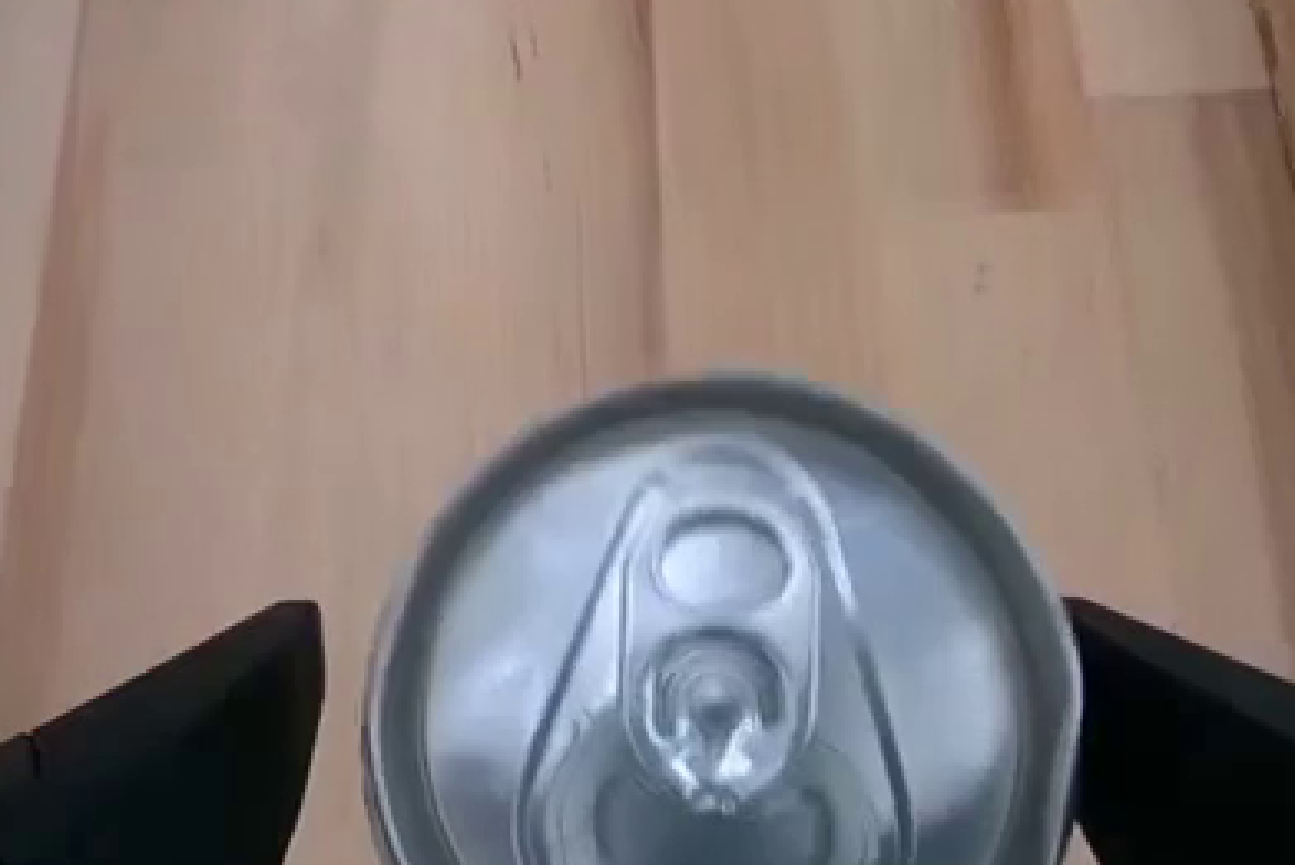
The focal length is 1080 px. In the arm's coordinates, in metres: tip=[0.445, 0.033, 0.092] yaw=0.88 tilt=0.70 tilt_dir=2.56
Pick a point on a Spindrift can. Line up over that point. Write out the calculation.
Spindrift can: pixel (723, 684)
Where the gripper would land: (690, 639)
Offset right in the picture ≈ 0.003 m
Offset up in the picture ≈ -0.007 m
Picture right, in the arm's axes = (cos(yaw), sin(yaw)) = (cos(0.88), sin(0.88)) = (0.637, 0.771)
Picture up, in the arm's axes = (-sin(yaw), cos(yaw)) = (-0.771, 0.637)
Move = offset right · picture right + offset up · picture up = 0.003 · (0.637, 0.771) + (-0.007) · (-0.771, 0.637) = (0.007, -0.002) m
Goal = tip + move = (0.445, 0.033) + (0.007, -0.002) = (0.452, 0.031) m
Distance to move = √(0.007² + (-0.002)²) = 0.007 m
Already lined up (within 0.02 m)? 0.007 < 0.02, so yes
